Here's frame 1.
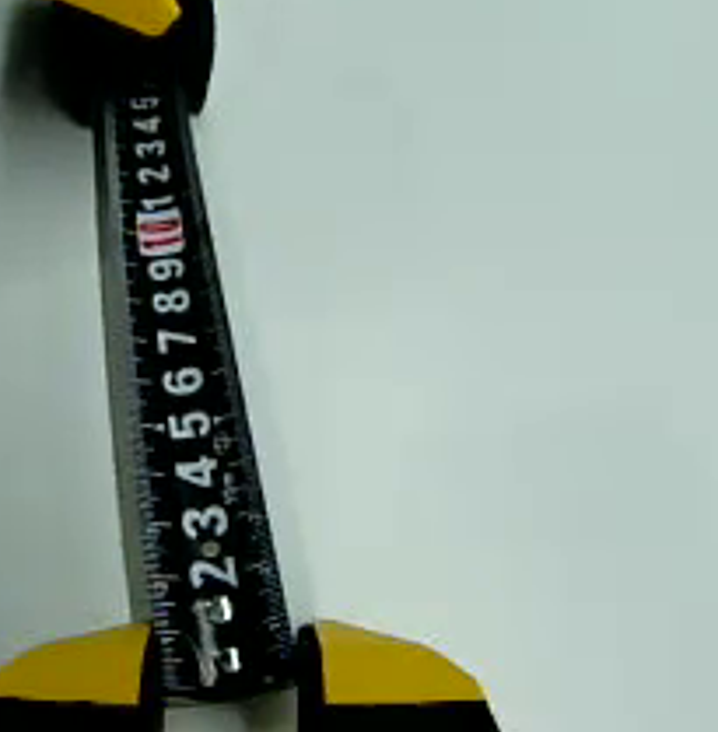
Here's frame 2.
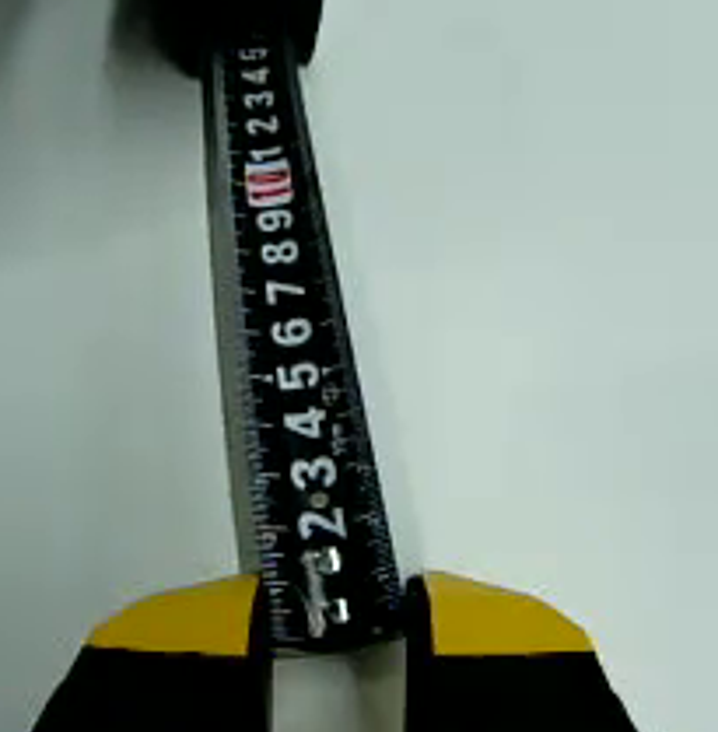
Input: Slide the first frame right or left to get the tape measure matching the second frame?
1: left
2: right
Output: 2
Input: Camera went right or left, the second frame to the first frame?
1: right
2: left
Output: 1
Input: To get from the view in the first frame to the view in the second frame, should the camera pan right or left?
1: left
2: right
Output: 1
